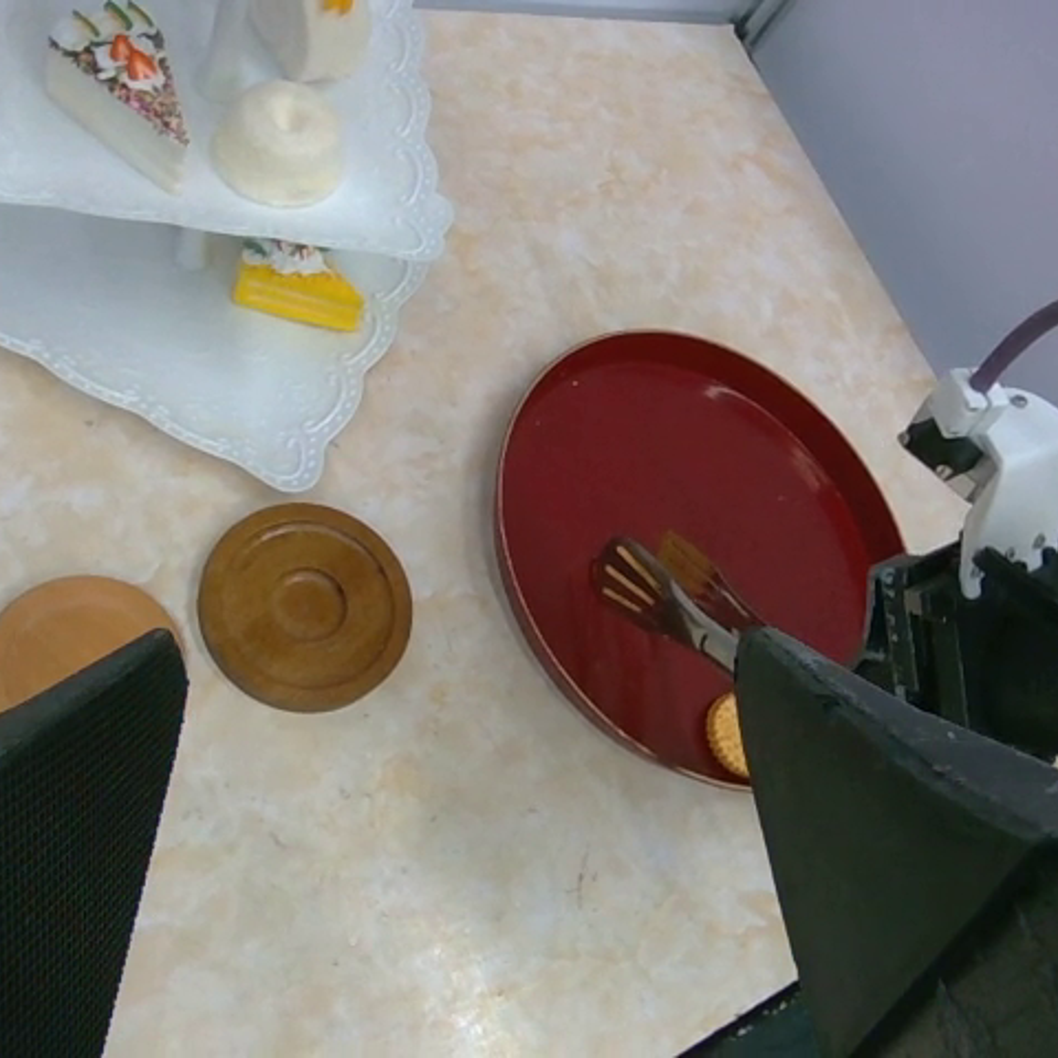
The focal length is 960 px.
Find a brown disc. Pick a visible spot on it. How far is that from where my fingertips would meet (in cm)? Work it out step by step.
Where the fingertips would meet: at (458, 653), depth ~ 14.9 cm
Brown disc: at (305, 605), depth ~ 48.7 cm
Forward = object depth - fingertip depth = 48.7 - 14.9 = 33.8 cm
Right of the fingertips ~ -7.8 cm
Down from the fingertips ~ 1.9 cm
Distance = sqrt(forward**2 + right**2 + down**2) = sqrt(33.8**2 + (-7.8)**2 + 1.9**2) = 34.7 cm
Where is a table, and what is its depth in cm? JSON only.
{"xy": [501, 882], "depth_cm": 47.3}
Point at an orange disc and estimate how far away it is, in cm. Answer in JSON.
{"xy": [71, 640], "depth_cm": 43.7}
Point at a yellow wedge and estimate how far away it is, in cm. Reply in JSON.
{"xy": [298, 287], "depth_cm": 53.6}
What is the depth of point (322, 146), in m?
0.414
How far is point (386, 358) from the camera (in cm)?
57.5
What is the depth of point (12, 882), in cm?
9.3
